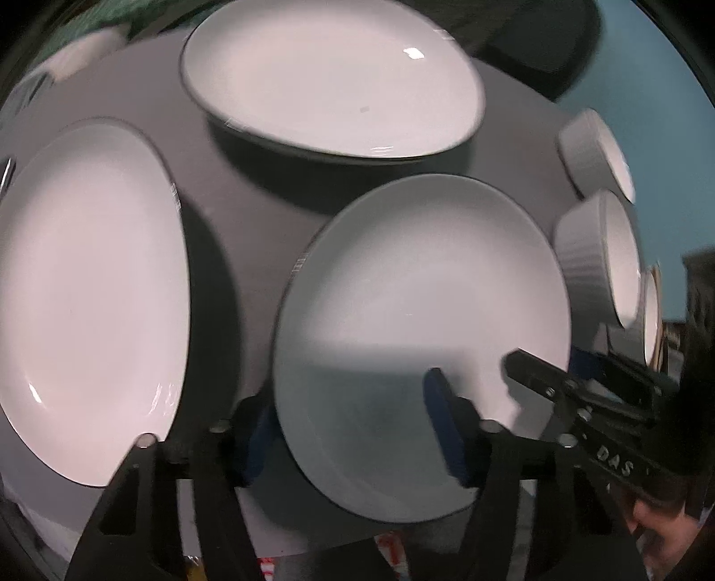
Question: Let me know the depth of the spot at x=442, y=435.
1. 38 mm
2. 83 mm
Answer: 2

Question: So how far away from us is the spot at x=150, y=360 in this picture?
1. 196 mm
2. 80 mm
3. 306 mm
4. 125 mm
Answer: 2

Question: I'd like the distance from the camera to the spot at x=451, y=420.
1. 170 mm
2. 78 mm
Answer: 2

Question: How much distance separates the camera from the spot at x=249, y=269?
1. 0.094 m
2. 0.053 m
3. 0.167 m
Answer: 1

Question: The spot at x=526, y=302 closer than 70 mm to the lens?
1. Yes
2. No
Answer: 2

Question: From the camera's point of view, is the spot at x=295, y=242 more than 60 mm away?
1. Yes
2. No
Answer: 1

